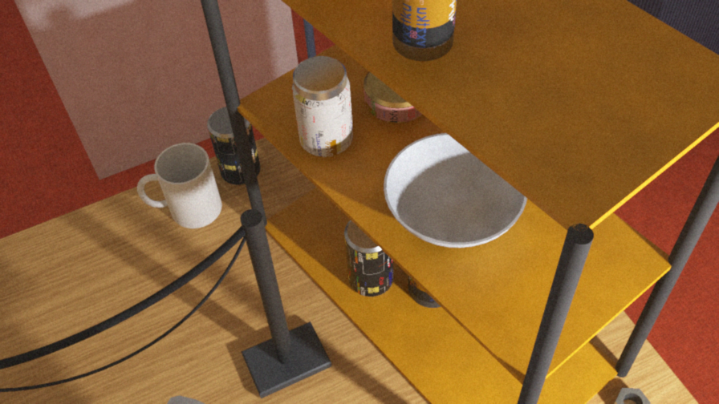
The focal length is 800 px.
Please report how much more distance separates the camera from pixel (x=654, y=330) than from the bowl located at (x=449, y=194). A rough figure will do. Answer in a sentence. The gap is 1.23 m.
Check which of the jar located at (x=322, y=106) and the can located at (x=367, y=264) is farther from the camera. Answer in a sentence. My answer is the can.
Depth to the mug located at (x=188, y=196), please. A rough figure will do. Answer in a sentence. The mug located at (x=188, y=196) sits about 1.18 m away.
How far is pixel (x=529, y=373) from me, looking through this camera? A rough figure will do. Answer in a sentence. I'd estimate 0.74 m.
how far away is pixel (x=706, y=115) from the camera in this shot
A rough figure will do. Answer in a sentence. That's 0.63 m.
